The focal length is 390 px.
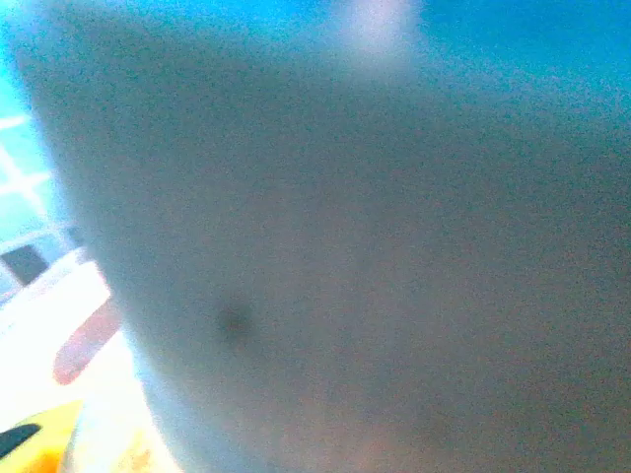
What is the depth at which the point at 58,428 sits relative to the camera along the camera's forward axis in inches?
2.43

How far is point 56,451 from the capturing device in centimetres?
5.6

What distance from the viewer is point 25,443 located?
0.058 metres

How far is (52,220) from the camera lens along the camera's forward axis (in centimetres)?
25.4

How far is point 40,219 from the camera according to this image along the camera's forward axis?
249mm

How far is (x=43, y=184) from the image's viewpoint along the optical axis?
0.241 m

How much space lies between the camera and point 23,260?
25.6 centimetres
